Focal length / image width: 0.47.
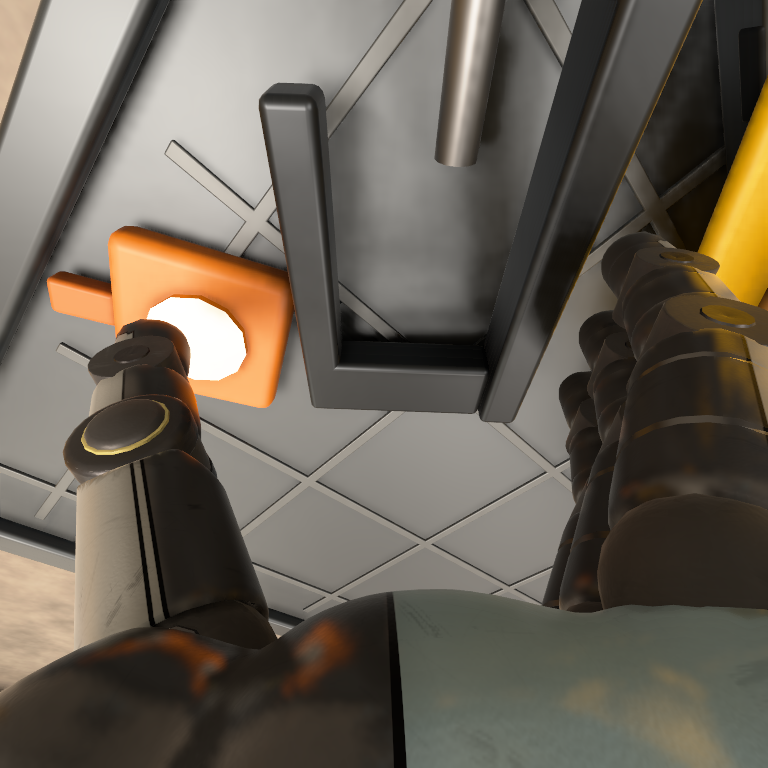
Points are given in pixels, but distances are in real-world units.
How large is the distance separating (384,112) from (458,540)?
35.1 cm

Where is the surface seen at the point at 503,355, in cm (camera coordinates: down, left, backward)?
(-1.4, -6.1, -19.5)

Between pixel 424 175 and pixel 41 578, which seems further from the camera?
pixel 41 578

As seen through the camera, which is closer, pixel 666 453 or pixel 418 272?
pixel 666 453

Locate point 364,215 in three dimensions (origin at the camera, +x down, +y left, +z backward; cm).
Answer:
(-8.5, 1.0, -19.4)

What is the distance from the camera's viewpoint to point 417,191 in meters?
0.188

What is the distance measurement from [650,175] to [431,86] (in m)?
0.115

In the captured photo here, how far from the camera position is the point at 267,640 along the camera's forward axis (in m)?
0.065

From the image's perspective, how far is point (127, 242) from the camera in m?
0.178

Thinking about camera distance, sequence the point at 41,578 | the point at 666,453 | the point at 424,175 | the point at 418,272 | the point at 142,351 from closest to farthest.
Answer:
1. the point at 666,453
2. the point at 142,351
3. the point at 424,175
4. the point at 418,272
5. the point at 41,578

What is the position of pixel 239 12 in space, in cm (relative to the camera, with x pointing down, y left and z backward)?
(-14.3, 5.6, -14.8)

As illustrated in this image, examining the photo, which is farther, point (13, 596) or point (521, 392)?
point (13, 596)

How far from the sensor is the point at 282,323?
0.674ft

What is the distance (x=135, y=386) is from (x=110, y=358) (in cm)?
2.5

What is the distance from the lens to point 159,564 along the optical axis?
0.220ft

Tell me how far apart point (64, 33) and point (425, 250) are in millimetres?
163

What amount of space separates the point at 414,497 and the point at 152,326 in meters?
0.251

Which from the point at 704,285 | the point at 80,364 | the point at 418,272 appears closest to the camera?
the point at 704,285

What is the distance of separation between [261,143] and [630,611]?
20.5cm

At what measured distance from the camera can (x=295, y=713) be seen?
2.6 centimetres

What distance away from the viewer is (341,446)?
29.3 cm

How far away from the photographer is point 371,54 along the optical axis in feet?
0.507

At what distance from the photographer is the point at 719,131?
0.177 metres
